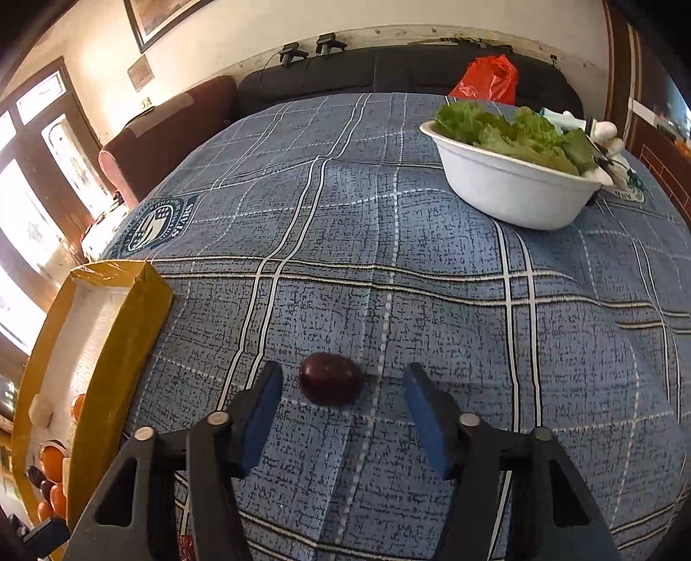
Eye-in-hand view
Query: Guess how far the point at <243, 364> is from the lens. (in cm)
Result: Estimated at 14.3 centimeters.
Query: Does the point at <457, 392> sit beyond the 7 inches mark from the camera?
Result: no
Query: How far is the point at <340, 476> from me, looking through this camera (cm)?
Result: I'd estimate 10.0 centimeters.
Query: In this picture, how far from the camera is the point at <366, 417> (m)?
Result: Approximately 0.115 meters.
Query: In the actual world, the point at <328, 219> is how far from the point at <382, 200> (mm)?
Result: Just about 44 millimeters.
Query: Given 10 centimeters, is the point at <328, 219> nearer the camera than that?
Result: no
